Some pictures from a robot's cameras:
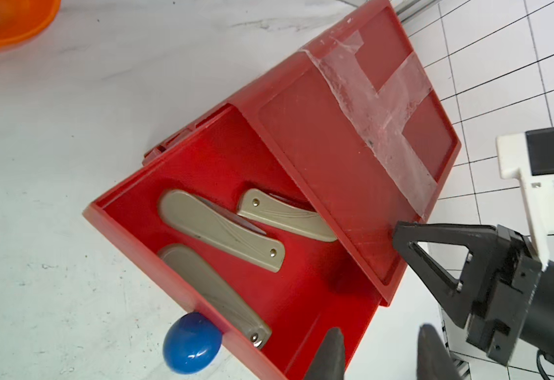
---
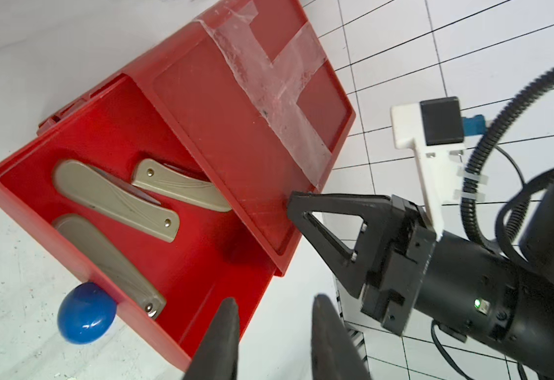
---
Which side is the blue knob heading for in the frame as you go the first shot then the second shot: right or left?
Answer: left
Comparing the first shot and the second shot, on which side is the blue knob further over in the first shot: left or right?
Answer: right
